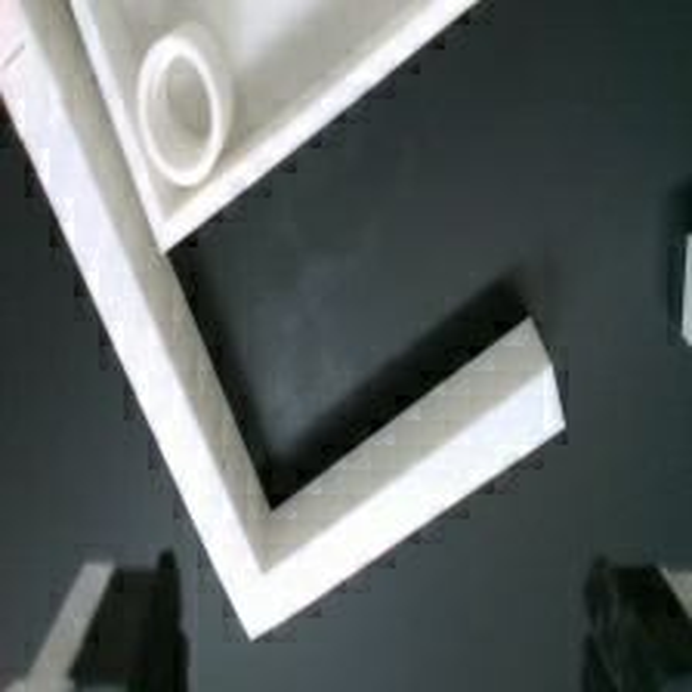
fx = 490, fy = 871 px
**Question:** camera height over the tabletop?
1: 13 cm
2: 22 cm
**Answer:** 2

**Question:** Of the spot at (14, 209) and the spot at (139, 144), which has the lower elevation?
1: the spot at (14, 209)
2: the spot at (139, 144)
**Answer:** 1

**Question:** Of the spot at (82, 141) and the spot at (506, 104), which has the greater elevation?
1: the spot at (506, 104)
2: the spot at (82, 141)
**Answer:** 2

